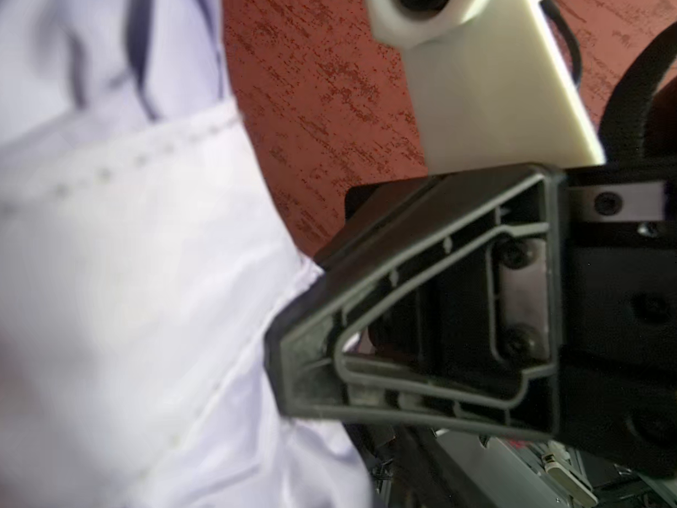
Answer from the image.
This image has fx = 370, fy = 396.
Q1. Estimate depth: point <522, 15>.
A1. That's 4.0 inches.

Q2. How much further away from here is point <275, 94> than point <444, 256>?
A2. Just about 23.2 inches.

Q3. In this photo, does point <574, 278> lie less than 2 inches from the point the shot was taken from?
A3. no

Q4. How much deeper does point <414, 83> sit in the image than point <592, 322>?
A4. by 0.9 inches

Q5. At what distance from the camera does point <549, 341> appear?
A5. 3.9 inches.

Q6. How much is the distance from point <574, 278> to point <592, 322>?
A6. I get 0.4 inches.

